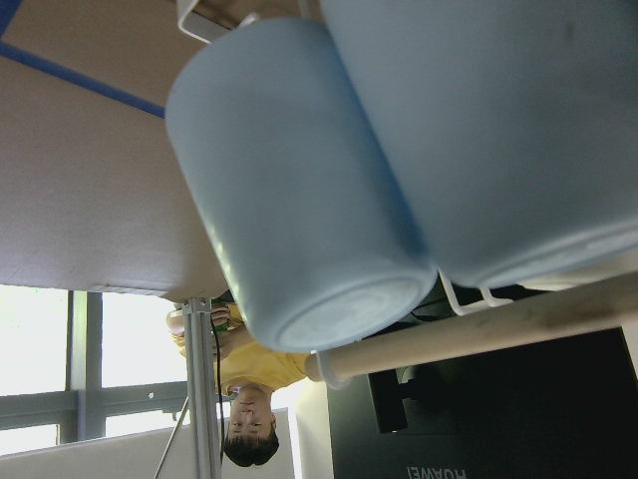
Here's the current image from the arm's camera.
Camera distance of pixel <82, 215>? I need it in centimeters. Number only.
40.5
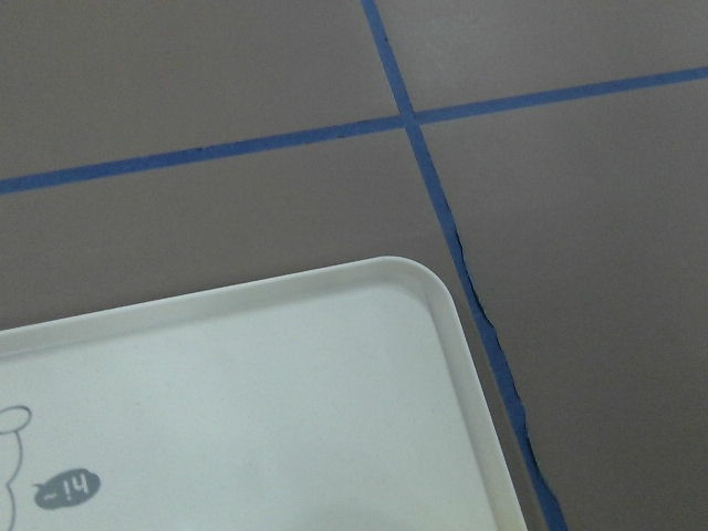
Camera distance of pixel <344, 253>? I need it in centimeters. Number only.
29.7
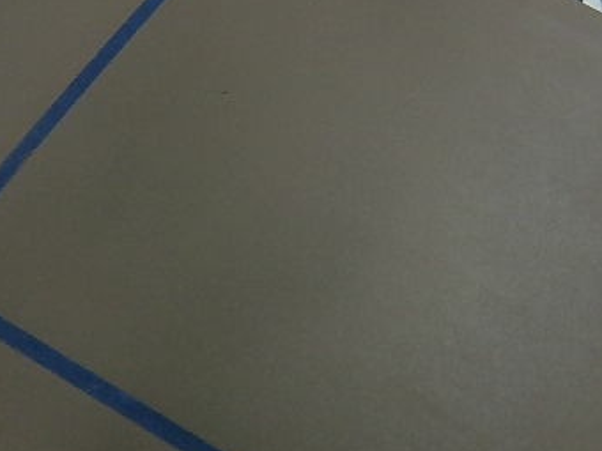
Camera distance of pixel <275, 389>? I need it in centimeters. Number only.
42.7
